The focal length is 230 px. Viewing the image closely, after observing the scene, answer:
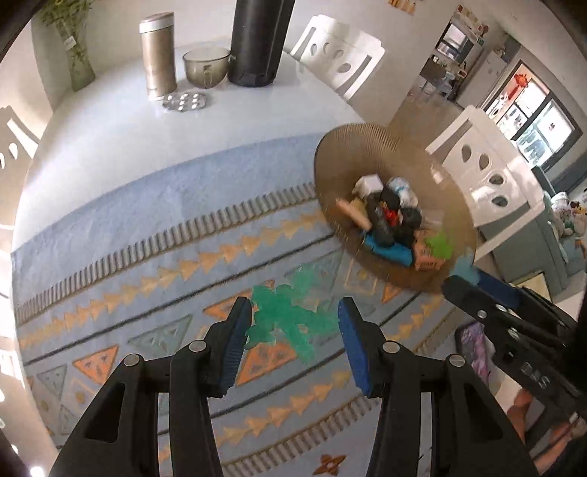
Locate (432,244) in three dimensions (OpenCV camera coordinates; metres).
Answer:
(0.188, 0.008, 0.273)

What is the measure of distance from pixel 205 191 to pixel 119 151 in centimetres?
19.7

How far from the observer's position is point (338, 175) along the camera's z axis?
0.321 m

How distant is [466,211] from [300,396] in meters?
0.349

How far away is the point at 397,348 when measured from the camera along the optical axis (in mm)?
73

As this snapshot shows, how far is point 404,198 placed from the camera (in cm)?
30.6

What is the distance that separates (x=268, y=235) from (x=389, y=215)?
171 mm

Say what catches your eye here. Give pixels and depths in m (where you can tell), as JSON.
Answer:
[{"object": "phone", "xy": [475, 347], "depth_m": 0.249}, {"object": "glass bowl", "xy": [206, 66]}, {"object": "steel canister", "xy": [157, 53]}, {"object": "vase", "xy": [75, 48]}]

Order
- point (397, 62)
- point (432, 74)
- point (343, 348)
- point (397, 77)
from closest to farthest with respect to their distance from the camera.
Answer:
point (343, 348) < point (397, 62) < point (397, 77) < point (432, 74)

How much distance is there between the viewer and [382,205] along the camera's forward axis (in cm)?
30.7

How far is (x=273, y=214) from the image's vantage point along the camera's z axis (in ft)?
0.948

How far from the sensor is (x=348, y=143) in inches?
12.22

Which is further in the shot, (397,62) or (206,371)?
(397,62)

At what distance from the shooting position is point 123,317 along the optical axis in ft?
0.630

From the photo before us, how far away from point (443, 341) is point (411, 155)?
0.976 feet

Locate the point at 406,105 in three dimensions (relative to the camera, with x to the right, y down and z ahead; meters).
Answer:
(1.493, -1.771, 2.416)

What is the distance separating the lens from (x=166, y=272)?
0.745 feet
